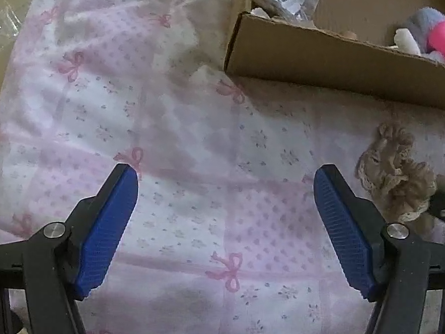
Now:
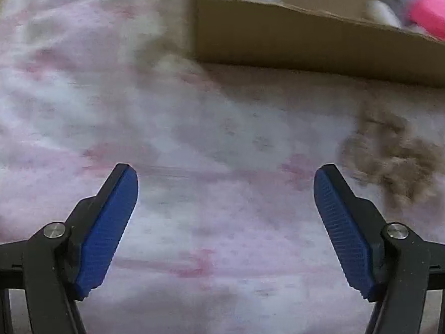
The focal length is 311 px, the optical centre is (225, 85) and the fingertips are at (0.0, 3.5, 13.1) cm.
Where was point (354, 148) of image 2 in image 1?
[367, 162]
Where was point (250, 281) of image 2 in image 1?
[272, 284]
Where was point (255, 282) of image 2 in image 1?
[277, 285]
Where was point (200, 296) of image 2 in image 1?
[226, 296]
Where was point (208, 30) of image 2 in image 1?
[245, 48]
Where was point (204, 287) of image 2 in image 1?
[230, 288]
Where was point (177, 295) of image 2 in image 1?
[205, 296]
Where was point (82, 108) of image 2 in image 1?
[116, 112]
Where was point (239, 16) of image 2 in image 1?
[276, 36]
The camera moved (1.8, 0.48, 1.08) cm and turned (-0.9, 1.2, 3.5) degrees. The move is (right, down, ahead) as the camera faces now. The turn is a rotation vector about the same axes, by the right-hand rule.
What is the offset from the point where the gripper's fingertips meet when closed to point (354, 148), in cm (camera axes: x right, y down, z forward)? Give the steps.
Same point in image 1: (367, 162)
Lens distortion: too large to triangulate
Depth ≈ 20.1 cm
Right of the camera ≈ 9.0 cm
Down from the camera ≈ 4.4 cm
Offset = (right, down, depth) - fingertips = (9.0, 4.4, 20.1) - (0.0, 3.5, 13.1) = (9.0, 0.9, 7.0) cm
Between the fingers? no
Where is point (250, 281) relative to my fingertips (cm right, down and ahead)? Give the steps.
Same point in image 1: (272, 284)
Lens distortion: too large to triangulate
Depth ≈ 14.8 cm
Right of the camera ≈ 1.4 cm
Down from the camera ≈ 10.9 cm
Offset = (right, down, depth) - fingertips = (1.4, 10.9, 14.8) - (0.0, 3.5, 13.1) = (1.4, 7.4, 1.7) cm
Between the fingers? no
